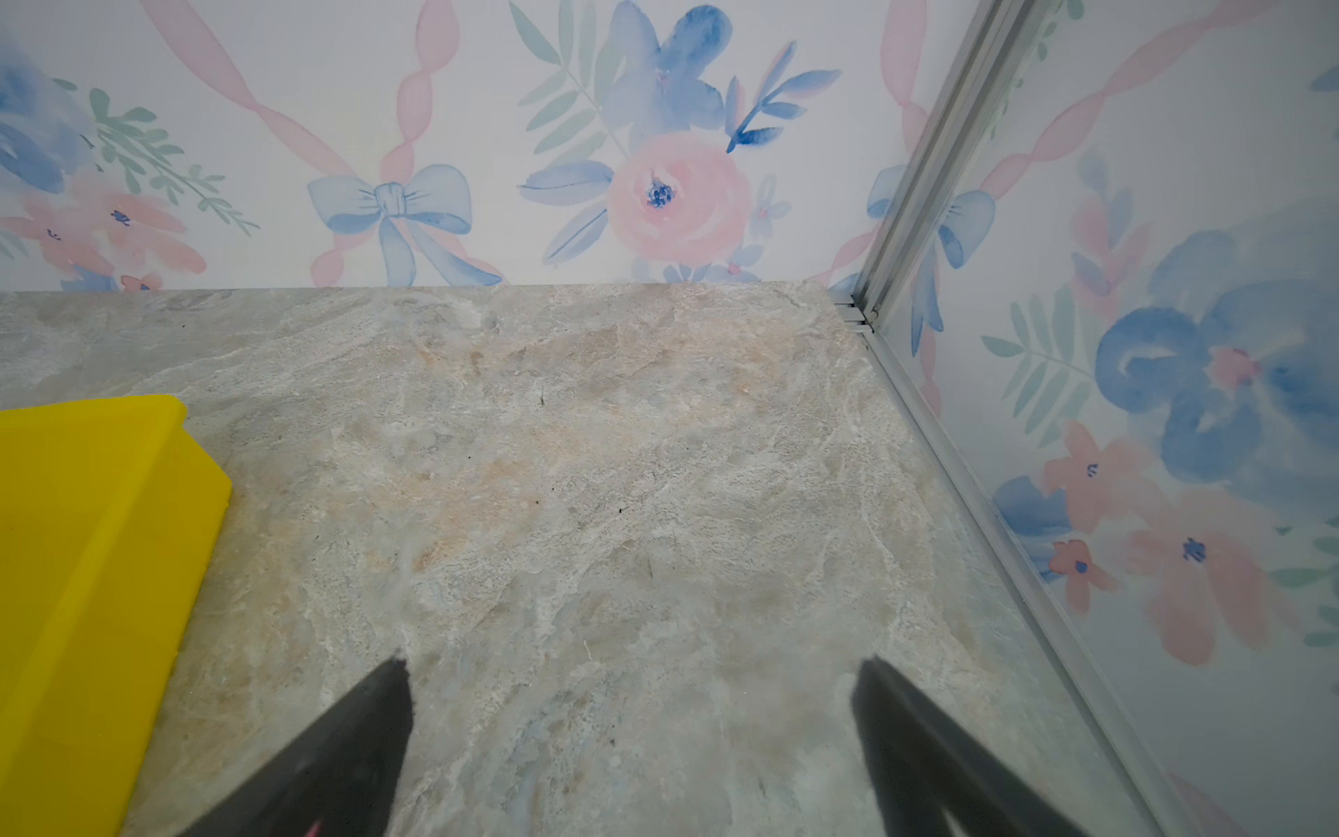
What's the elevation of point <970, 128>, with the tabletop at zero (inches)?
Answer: Around 6.1 inches.
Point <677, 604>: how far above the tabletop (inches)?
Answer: Around 0.0 inches.
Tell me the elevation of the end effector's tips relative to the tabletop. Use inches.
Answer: Around 7.3 inches.
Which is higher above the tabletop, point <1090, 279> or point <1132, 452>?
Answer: Point <1090, 279>.
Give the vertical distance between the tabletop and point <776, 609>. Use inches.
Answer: Around 0.0 inches.
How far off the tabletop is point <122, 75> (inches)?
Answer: Around 6.4 inches.
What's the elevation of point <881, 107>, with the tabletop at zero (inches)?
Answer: Around 6.2 inches.
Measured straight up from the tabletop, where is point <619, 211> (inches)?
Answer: Around 2.6 inches.
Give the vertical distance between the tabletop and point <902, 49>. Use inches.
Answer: Around 7.8 inches.
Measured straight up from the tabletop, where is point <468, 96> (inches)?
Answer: Around 6.1 inches.
